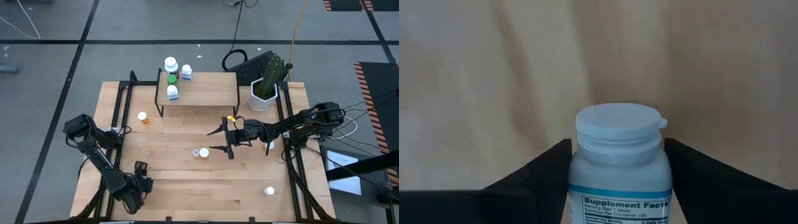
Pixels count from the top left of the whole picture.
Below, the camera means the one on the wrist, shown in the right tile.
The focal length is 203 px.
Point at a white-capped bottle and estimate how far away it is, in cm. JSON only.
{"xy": [618, 163], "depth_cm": 8.0}
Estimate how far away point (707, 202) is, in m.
0.069
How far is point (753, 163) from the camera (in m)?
0.104
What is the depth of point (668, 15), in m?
0.097
